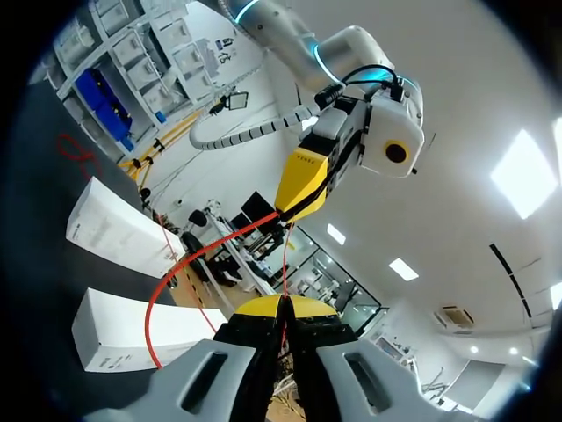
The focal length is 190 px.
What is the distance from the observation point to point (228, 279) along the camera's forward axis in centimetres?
287.5

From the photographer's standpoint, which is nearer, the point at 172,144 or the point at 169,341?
the point at 169,341

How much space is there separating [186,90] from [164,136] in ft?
1.730

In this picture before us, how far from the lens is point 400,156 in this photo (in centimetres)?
15.5

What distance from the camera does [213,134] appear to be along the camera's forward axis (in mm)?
2337

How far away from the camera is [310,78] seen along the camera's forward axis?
0.269 metres

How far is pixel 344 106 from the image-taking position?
14.3 centimetres

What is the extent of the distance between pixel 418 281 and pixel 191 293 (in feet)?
12.479

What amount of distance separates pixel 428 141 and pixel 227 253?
3318 millimetres

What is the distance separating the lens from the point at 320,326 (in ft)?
0.227

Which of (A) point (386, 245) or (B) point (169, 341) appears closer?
(B) point (169, 341)

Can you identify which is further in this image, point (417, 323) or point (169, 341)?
point (417, 323)

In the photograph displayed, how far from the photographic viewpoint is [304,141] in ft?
0.444

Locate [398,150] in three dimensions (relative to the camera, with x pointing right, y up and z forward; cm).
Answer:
(11.3, 6.4, 15.3)

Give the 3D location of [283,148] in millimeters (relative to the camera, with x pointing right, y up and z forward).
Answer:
(-53, 1370, 3631)

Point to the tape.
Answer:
[211,247]

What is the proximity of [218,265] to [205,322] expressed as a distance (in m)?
2.880

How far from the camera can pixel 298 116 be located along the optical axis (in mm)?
131
